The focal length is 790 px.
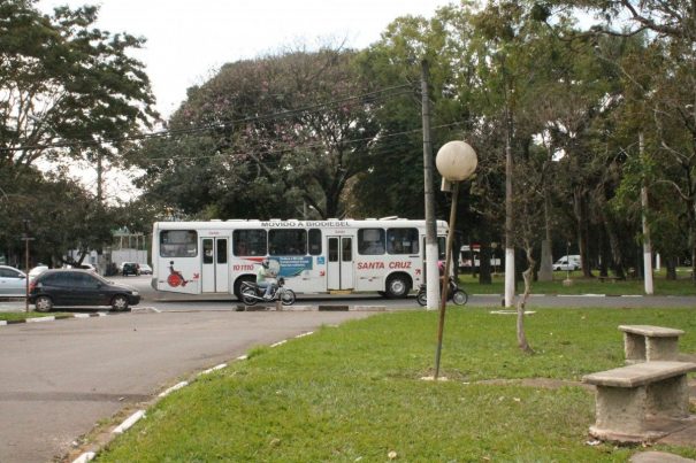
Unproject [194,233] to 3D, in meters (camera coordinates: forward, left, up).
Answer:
(29.36, 5.71, -0.09)

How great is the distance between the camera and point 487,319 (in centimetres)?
1714

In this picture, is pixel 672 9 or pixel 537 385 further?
pixel 672 9

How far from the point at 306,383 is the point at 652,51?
44.8ft

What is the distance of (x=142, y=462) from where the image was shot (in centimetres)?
584

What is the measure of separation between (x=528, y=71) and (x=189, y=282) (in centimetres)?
1607

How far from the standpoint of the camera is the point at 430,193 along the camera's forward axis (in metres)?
21.1

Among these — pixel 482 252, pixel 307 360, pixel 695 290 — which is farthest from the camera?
pixel 482 252

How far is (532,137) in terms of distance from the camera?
34.7m

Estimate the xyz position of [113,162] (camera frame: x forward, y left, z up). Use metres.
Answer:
(37.34, 11.13, 3.27)

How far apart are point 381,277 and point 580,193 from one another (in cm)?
1579

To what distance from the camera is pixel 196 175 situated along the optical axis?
1483 inches

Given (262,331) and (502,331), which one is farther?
(262,331)

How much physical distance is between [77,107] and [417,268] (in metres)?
15.7

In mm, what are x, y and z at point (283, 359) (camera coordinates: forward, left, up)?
(10938, 895, -1774)

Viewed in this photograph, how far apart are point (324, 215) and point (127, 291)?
63.5ft

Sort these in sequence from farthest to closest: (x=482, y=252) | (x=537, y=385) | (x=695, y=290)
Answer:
(x=482, y=252) → (x=695, y=290) → (x=537, y=385)

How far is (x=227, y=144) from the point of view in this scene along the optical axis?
39031 millimetres

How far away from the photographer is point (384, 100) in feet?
129

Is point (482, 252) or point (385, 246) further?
point (482, 252)

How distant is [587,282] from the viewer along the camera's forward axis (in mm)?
41750

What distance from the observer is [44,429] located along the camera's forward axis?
7.70m

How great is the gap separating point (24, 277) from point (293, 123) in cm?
1441
